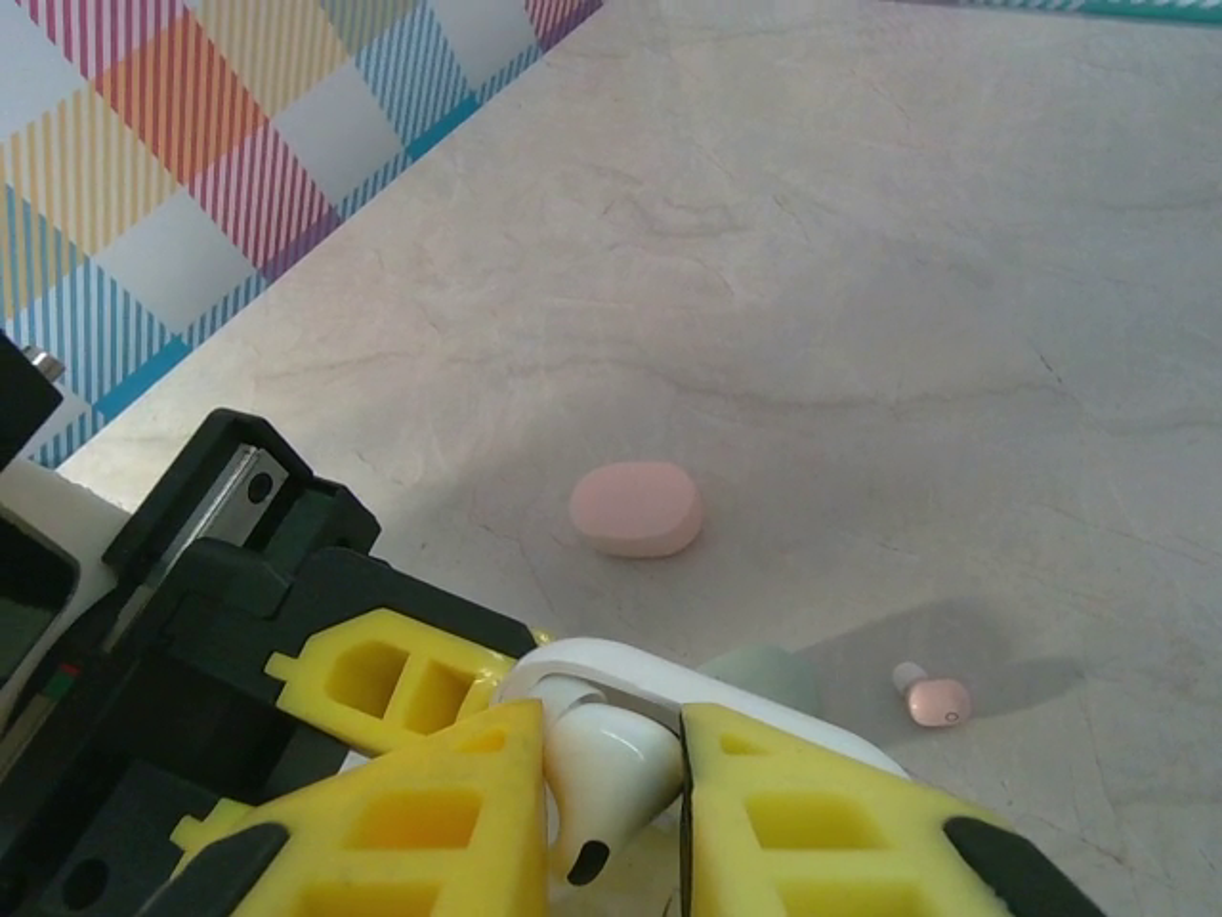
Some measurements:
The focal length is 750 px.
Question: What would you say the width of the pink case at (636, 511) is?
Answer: 0.061 m

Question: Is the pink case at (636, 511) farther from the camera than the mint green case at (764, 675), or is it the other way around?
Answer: the pink case

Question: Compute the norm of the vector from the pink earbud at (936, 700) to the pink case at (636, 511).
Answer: 0.139 m

